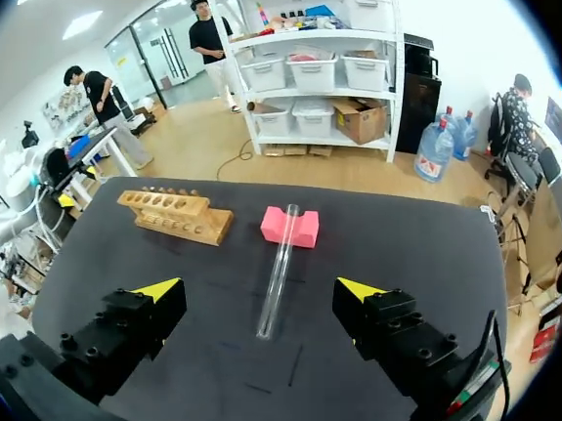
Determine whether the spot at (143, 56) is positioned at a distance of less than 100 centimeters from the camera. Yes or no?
no
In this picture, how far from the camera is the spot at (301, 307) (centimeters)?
I'd say 25.6 centimeters.
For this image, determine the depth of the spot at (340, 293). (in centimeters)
Roughly 9.6 centimeters from the viewpoint.
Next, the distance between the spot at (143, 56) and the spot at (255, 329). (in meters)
Straight line: 4.749 meters.
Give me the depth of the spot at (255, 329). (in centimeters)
24.2 centimeters, roughly.
